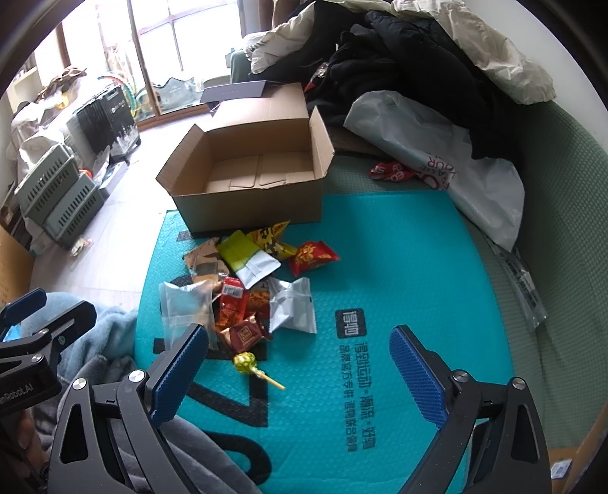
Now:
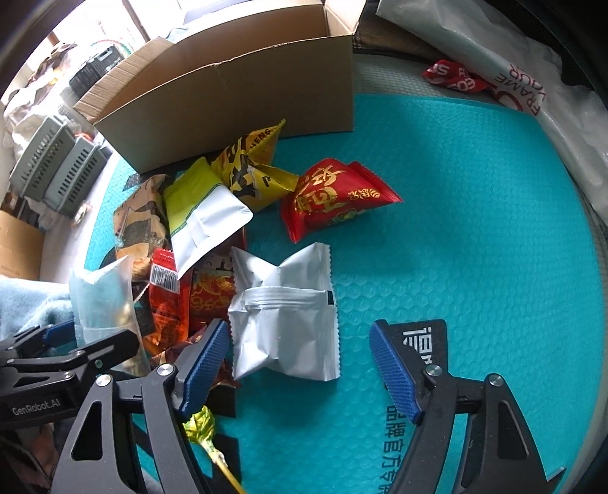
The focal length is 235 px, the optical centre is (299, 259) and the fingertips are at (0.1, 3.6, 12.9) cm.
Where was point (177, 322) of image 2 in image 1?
[236, 313]
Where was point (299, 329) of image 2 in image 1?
[300, 307]
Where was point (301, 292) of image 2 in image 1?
[300, 294]
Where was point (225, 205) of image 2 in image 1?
[266, 259]
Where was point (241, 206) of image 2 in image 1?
[275, 260]
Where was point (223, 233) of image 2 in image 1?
[268, 271]
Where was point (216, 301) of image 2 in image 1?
[261, 300]
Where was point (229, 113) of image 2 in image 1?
[260, 210]
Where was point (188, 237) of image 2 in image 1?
[249, 272]
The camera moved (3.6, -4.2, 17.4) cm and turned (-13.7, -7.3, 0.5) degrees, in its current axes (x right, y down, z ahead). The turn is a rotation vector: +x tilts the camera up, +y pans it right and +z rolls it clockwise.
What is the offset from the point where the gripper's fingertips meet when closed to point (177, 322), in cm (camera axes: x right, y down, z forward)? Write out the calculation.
In image 1: (236, 313)
Lens distortion: too large to triangulate
Depth ≈ 13.1 cm
Right of the camera ≈ -7.8 cm
Down from the camera ≈ 4.0 cm
Offset = (right, down, depth) − fingertips = (-7.8, 4.0, 13.1) − (0.1, 3.6, 12.9) = (-7.9, 0.4, 0.2) cm
Would closing now pinch that exact spot? no
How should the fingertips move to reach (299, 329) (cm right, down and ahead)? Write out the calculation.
In image 1: (300, 307)
Lens distortion: small
Without the rotation = (300, 307) rotated by (13.7, 7.3, -0.5) degrees = (330, 250)
Disparity in y = 250 − 329 = -79 px
Pixels from centre = 250 − 259 = -9 px
Depth = (focal length × move down − pixels from centre × move ahead) / disparity = (235 × (-4.2) − (-9) × 17.4) / (-79) = (-987 − (-156.6)) / (-79) = -830.4 / (-79) = 10.5 cm
Right of the camera = (x − centre x) × depth / focal length = (299 − 299) × 10.5 / 235 = 0.0 cm
Down from the camera = (y − centre y) × depth / focal length = (329 − 259) × 10.5 / 235 = 3.1 cm
Offset = (right, down, depth) − fingertips = (0.0, 3.1, 10.5) − (0.1, 3.6, 12.9) = (-0.1, -0.5, -2.4) cm
Would closing now pinch that exact spot? maybe
